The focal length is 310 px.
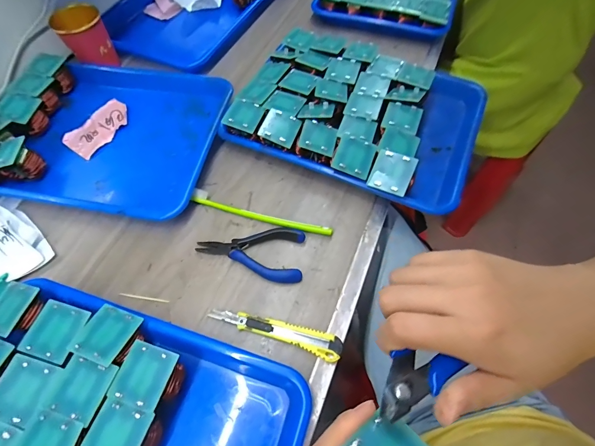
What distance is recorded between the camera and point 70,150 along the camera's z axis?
451 millimetres

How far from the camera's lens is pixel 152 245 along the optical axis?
37.9cm

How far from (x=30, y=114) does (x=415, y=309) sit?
1.824 ft

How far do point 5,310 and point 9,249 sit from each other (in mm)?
105

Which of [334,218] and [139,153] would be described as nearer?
[334,218]

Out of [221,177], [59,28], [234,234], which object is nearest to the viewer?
[234,234]

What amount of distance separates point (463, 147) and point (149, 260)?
43.0cm

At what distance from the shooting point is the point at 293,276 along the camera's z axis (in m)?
0.346

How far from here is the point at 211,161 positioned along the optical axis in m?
0.434

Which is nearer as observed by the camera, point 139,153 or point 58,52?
point 139,153

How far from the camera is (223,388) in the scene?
0.300 meters

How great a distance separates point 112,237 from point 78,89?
298 millimetres

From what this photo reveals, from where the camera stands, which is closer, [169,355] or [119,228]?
[169,355]

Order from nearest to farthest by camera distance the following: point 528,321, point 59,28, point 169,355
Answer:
point 528,321 → point 169,355 → point 59,28

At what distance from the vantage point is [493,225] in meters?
1.615

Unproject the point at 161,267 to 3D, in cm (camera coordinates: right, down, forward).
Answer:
(-16.1, 5.3, 36.5)

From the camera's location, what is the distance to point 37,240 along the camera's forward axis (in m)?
0.374

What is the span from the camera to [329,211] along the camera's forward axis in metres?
0.394

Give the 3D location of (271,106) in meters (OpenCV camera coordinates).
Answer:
(-0.035, -0.157, 0.416)

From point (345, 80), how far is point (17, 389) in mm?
499

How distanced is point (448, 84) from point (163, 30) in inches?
21.34

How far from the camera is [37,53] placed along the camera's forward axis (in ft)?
1.609

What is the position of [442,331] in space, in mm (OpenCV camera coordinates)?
(73, 54, 154)
